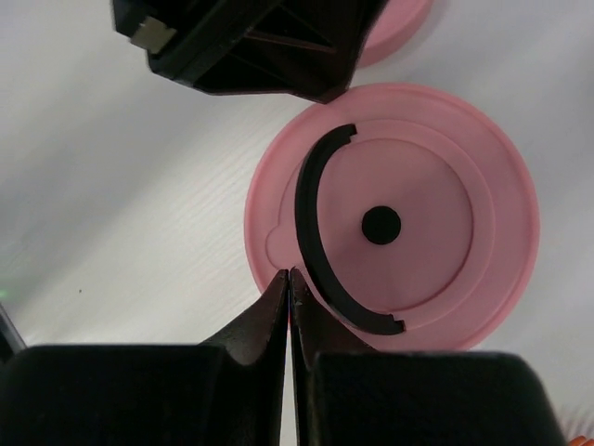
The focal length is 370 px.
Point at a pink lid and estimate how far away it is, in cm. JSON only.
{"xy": [446, 265], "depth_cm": 14.9}
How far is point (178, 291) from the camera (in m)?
0.25
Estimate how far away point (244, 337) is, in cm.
8.1
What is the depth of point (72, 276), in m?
0.27
